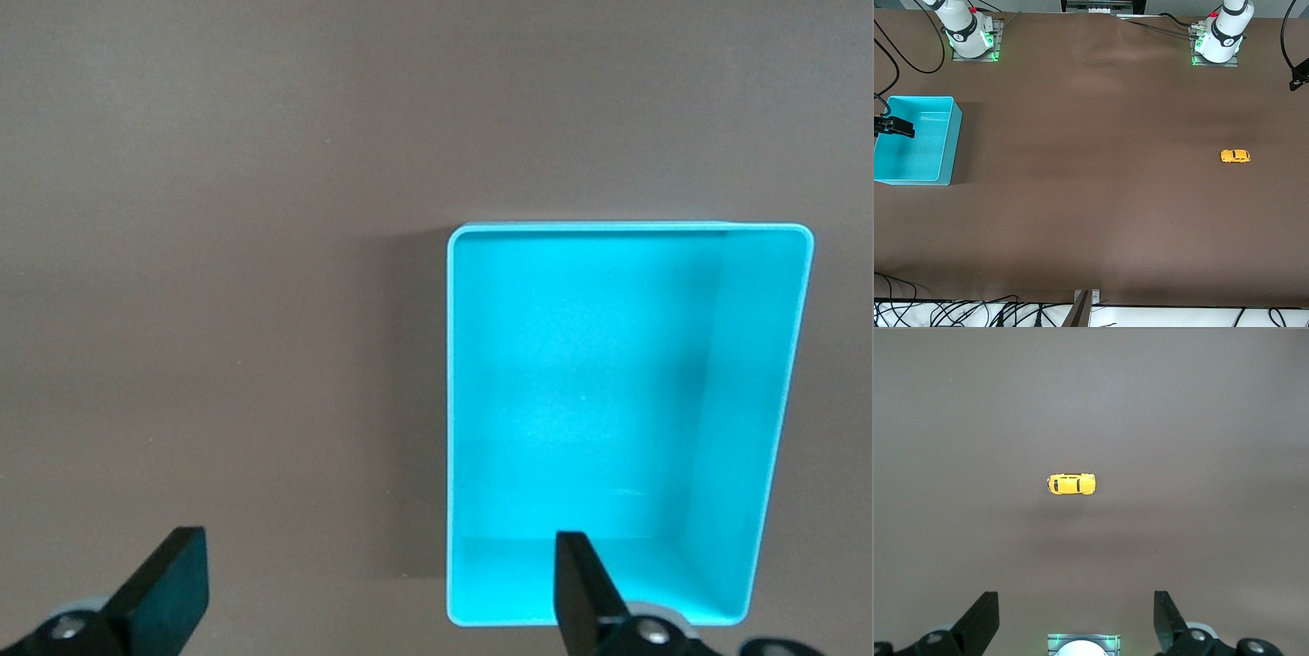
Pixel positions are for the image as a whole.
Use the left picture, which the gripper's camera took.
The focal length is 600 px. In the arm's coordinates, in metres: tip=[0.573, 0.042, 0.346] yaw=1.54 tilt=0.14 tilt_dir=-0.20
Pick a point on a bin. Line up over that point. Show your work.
Bin: pixel (767, 416)
Spot straight below the gripper: (417, 292)
Error right in the image ~ 0.259 m
Error up in the image ~ -0.077 m
Image right, in the arm's axes = (cos(yaw), sin(yaw)) = (cos(1.54), sin(1.54)) = (0.031, 1.000)
Image up, in the arm's axes = (-sin(yaw), cos(yaw)) = (-1.000, 0.031)
Move = error right * image right + error up * image up = 0.259 * (0.031, 1.000) + (-0.077) * (-1.000, 0.031) = (0.085, 0.257) m
Target = tip + move = (0.573, 0.042) + (0.085, 0.257) = (0.658, 0.299) m
Length of the move = sqrt(0.085**2 + 0.257**2) = 0.271 m
Lined up to begin with (within 0.02 m)? 0.271 >= 0.02, so no
